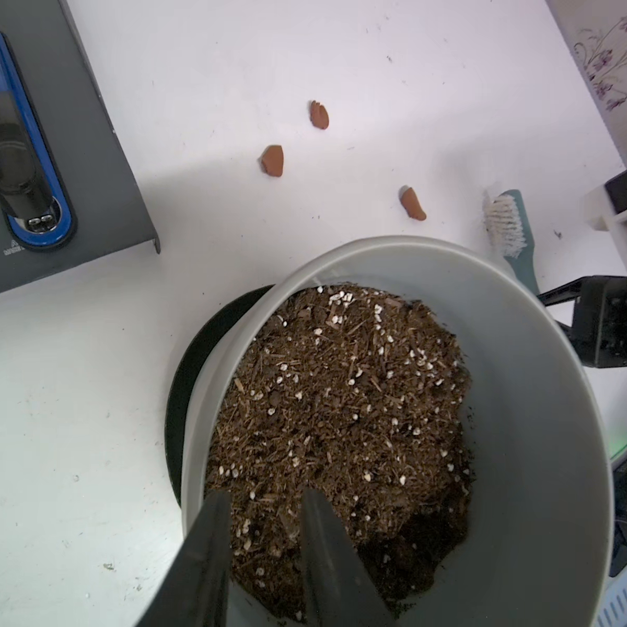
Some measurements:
Relative to the gripper, the soil near <338, 414> is on the right.
The image puts the soil near <338, 414> at a depth of 19.9 centimeters.
